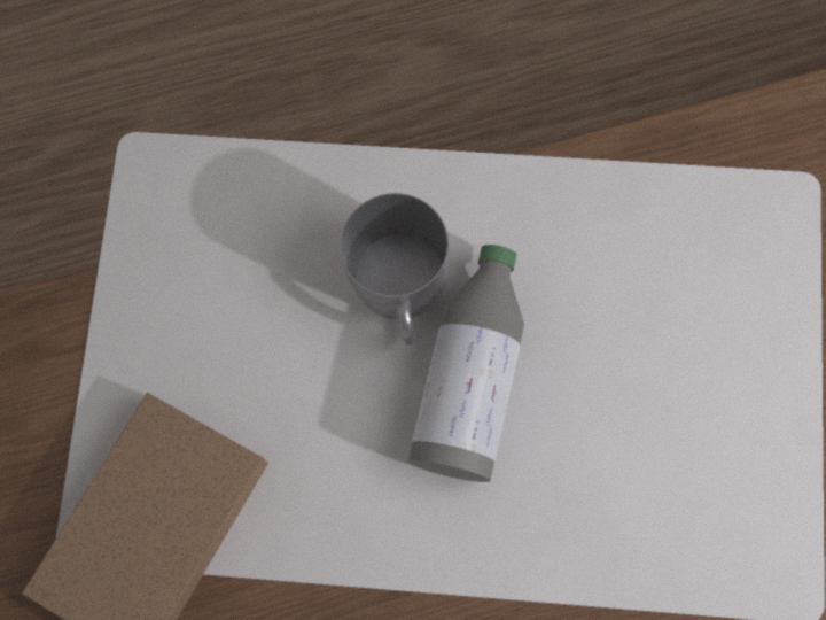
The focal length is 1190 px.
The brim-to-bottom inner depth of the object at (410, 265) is 0.083m.
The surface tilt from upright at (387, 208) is 1°.
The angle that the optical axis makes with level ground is 74°.
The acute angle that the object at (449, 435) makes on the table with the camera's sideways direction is 77°.
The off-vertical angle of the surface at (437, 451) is 71°.
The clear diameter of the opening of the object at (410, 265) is 0.082m.
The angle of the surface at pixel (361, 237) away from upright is 4°.
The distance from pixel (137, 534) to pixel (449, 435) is 0.255m.
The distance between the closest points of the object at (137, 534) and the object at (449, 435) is 0.114m.
